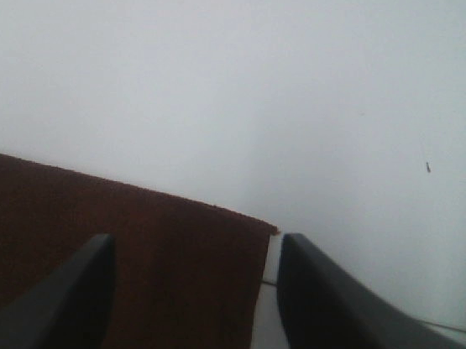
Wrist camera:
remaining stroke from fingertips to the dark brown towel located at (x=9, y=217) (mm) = 78
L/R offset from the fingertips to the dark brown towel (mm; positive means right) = -88
